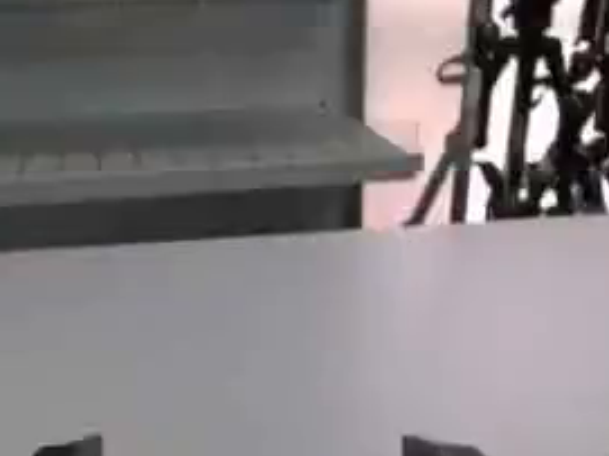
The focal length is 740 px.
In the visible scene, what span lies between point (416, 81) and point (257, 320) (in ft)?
3.673

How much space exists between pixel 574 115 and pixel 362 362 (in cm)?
90.2

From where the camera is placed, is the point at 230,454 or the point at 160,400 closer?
the point at 230,454

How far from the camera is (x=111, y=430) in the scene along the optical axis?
34.7 centimetres

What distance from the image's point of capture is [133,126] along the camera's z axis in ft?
4.234

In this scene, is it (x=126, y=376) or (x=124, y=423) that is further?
(x=126, y=376)

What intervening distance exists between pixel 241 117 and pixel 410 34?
37.5cm

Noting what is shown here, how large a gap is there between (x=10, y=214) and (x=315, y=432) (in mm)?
1113

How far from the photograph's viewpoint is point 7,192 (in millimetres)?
995

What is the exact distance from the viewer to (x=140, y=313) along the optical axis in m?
0.474

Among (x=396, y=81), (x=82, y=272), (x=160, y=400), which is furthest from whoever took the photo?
(x=396, y=81)

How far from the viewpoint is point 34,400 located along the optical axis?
0.369 meters

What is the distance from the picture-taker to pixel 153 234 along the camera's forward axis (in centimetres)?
140.3

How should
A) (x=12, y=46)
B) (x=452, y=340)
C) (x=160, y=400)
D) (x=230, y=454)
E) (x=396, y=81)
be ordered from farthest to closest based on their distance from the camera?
(x=396, y=81), (x=12, y=46), (x=452, y=340), (x=160, y=400), (x=230, y=454)

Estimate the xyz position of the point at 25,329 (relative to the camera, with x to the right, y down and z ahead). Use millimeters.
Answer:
(-176, 64, 447)

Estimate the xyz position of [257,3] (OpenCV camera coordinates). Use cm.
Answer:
(-9.0, -40.6, 136.8)

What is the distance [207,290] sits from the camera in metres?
0.508

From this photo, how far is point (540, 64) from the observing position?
1.304 m

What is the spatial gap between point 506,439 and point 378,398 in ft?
0.213

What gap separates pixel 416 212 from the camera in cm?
156.4

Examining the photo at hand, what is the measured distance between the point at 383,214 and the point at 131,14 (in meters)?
0.642

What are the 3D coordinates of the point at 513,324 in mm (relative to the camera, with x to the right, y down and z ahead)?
(127, 61, 475)

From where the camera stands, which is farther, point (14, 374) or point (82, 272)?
point (82, 272)
